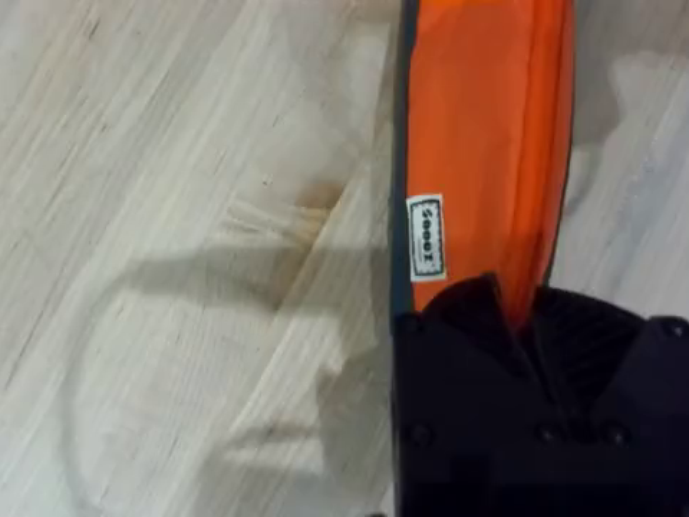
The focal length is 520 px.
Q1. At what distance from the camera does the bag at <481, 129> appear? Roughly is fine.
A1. Approximately 190 mm

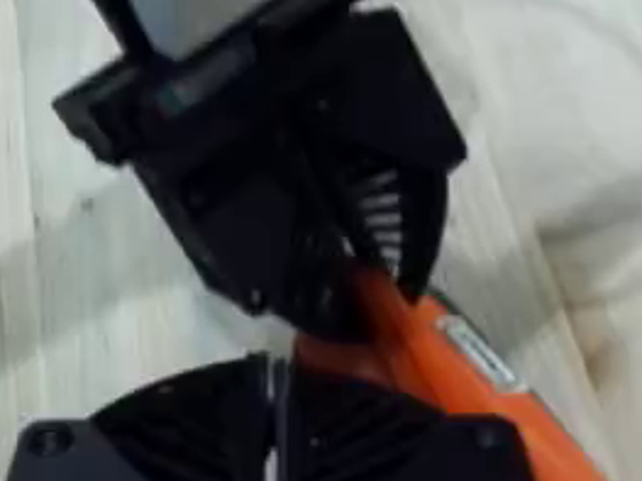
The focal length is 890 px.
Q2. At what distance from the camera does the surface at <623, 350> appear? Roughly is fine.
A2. Approximately 369 mm

